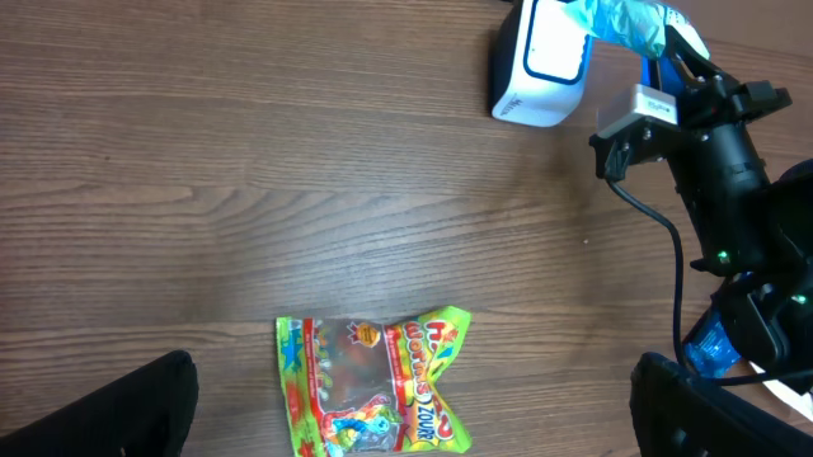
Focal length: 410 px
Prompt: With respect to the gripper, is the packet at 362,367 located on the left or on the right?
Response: left

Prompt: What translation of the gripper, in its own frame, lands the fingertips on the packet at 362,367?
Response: Left by 40 mm, down by 191 mm, forward by 196 mm

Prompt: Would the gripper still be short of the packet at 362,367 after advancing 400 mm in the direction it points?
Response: No

